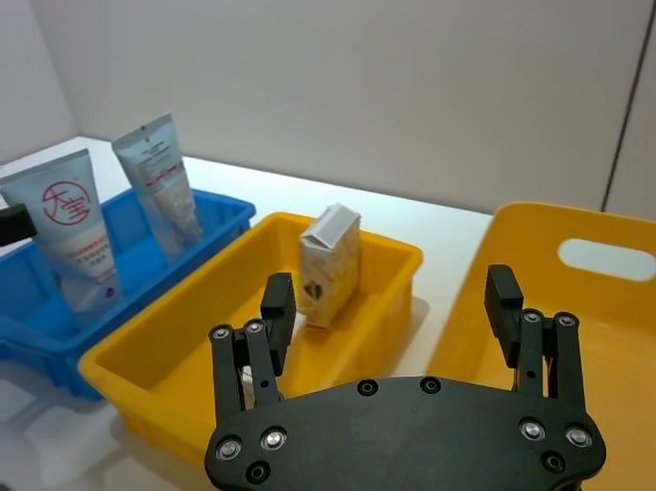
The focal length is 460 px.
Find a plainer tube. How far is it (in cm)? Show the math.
Location: (161, 178)
Edges: (140, 201), (188, 177)
Apparent size = sqrt((188 - 140)**2 + (201 - 177)**2) = 54 px
Real size ~ 5.4 cm
Distance from the camera = focal length * real size / apparent size = 460 * 5.4 / 54 = 46.0 cm
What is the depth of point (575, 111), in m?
0.52
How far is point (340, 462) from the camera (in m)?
0.10
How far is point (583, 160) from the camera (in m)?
0.54
